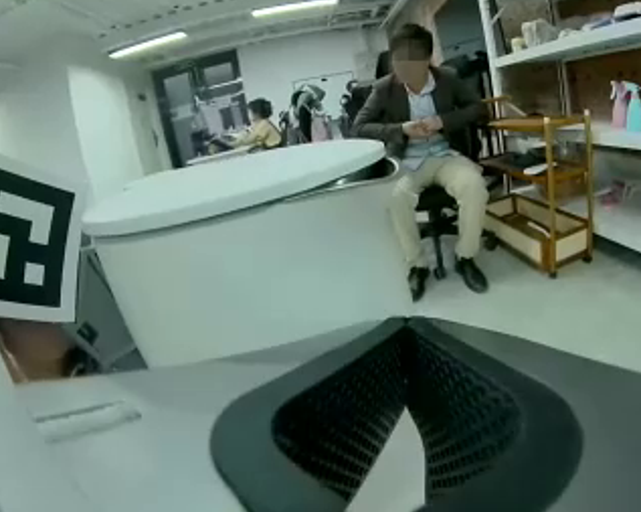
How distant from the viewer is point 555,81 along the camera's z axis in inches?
55.65

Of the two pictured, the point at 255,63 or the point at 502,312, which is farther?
the point at 255,63

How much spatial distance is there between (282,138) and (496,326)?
260.4 centimetres

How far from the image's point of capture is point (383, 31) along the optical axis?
13.034 feet

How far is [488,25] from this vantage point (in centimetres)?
120.2

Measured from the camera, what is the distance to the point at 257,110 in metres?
2.84

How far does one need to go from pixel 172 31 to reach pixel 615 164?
515.2cm

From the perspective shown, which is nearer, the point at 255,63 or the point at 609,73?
the point at 609,73

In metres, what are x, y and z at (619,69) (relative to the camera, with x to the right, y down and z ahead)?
(1.575, -0.933, 0.914)

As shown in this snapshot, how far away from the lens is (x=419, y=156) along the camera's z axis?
4.305 ft

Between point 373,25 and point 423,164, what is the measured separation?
4.20 metres

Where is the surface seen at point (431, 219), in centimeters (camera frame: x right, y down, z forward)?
(56.7, -17.5, 151.2)

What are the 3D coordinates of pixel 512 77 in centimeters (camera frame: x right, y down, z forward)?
(149.0, -138.7, 182.0)

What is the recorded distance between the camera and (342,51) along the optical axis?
13.731ft

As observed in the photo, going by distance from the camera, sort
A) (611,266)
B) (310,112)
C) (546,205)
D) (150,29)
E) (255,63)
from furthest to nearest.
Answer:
(255,63), (150,29), (310,112), (546,205), (611,266)

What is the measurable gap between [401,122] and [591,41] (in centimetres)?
88.2

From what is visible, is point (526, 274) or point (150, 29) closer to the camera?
point (526, 274)

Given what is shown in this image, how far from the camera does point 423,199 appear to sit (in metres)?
1.30

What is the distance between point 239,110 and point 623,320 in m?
5.34

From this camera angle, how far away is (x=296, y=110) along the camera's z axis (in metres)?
2.70

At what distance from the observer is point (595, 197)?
1.12m

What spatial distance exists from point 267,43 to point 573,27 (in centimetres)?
451.4

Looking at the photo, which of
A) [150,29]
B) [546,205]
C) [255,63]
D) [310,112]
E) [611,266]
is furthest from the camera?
[255,63]
